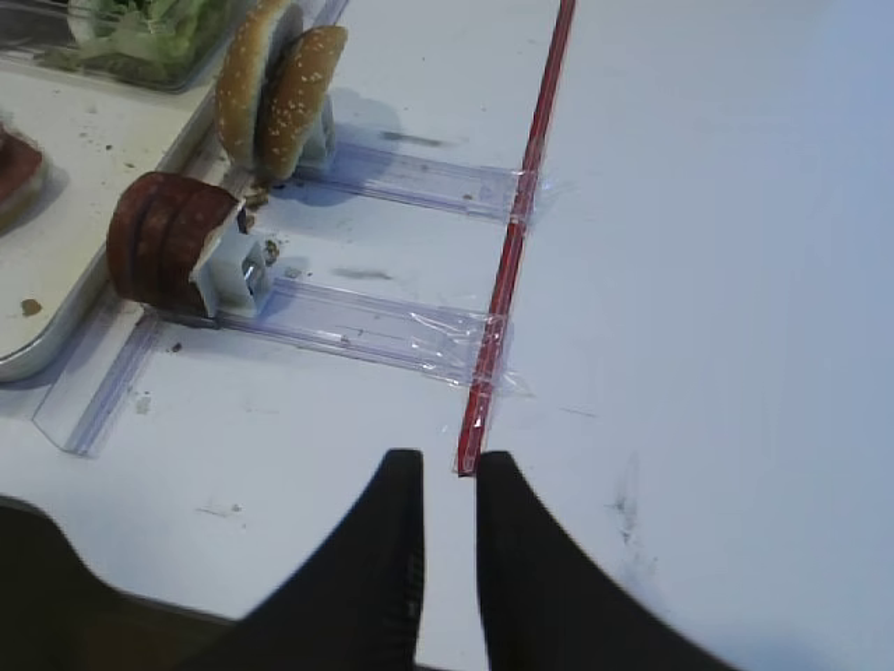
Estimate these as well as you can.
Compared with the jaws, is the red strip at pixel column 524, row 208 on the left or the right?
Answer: Right.
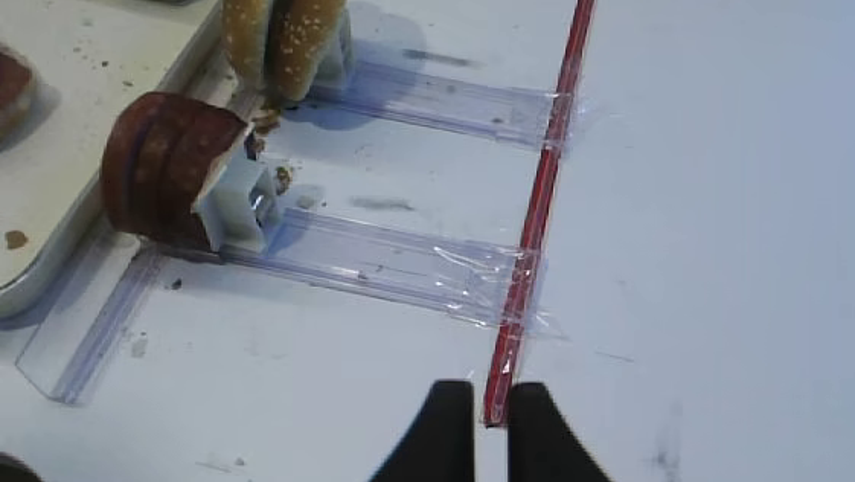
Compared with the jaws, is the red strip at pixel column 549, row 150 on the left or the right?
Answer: Right.
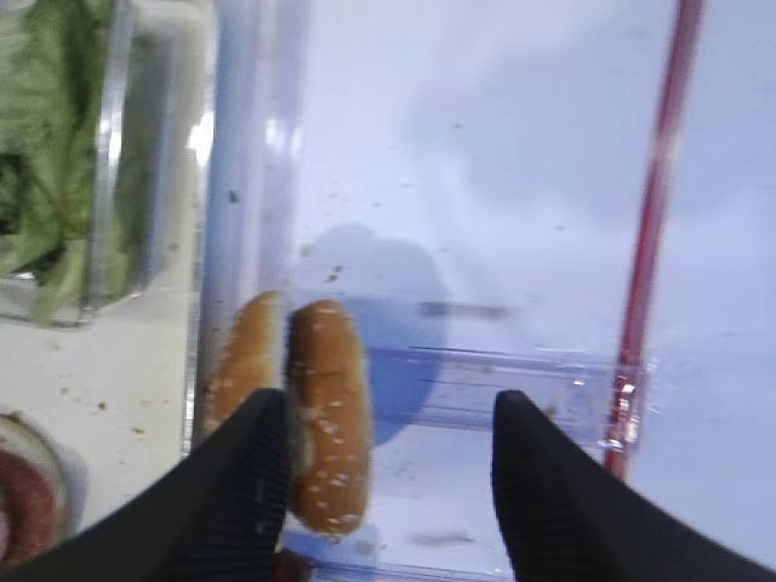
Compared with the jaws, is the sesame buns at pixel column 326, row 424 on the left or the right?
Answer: Left.
